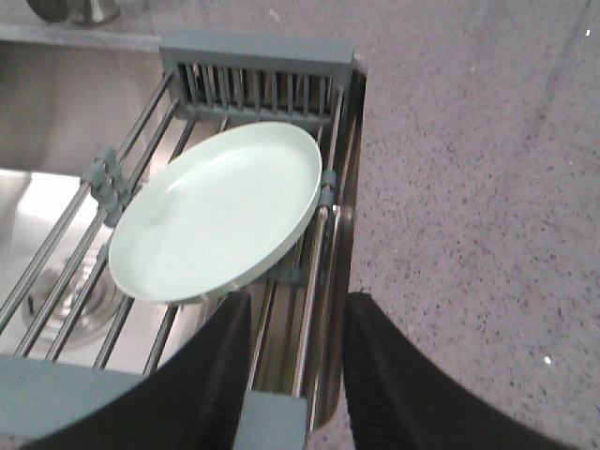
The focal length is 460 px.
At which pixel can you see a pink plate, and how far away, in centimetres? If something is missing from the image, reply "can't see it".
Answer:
can't see it
